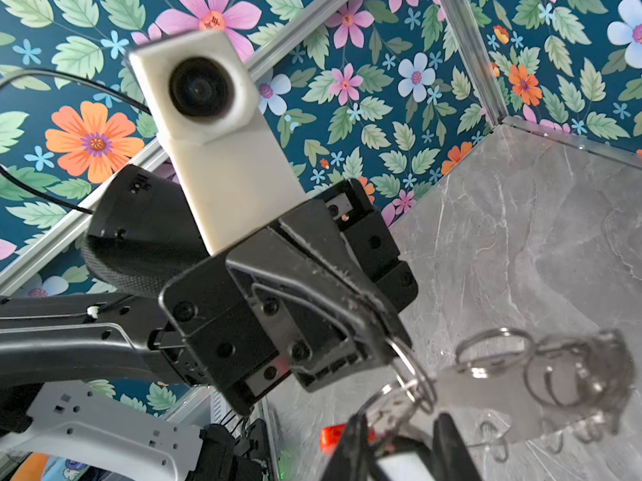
<question>In this picture, how far from the camera is the surface at column 284, row 91? Measure in cm.</question>
<answer>67.0 centimeters</answer>
<question>The surface at column 428, row 149 — depth? Measure in cm.</question>
<answer>78.9 centimeters</answer>
<question>Estimate the camera's range to the surface at column 602, row 296. Measure in cm.</question>
<answer>39.5 centimeters</answer>
<question>How far does the camera sit from the surface at column 522, row 143? Measure in cm.</question>
<answer>64.2 centimeters</answer>
